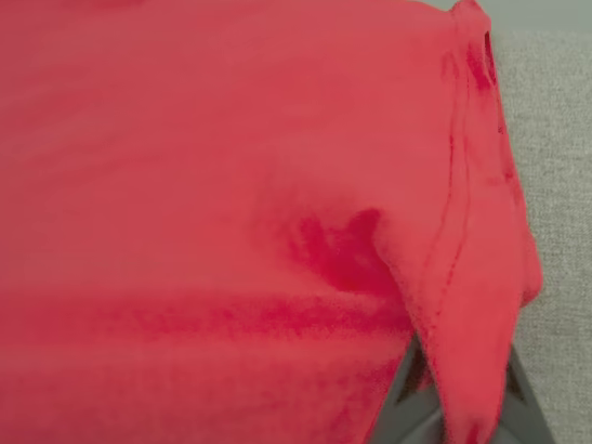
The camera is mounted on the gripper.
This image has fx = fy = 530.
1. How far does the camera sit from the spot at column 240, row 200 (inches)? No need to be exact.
6 in
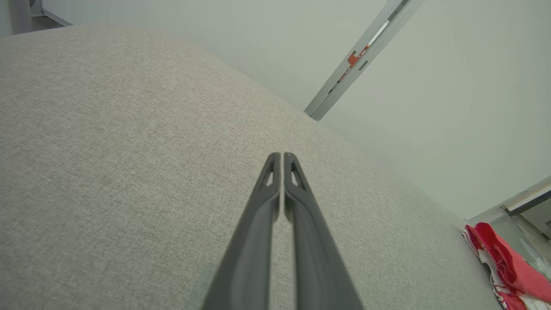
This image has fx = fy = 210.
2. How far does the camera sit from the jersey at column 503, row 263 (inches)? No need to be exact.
15 in
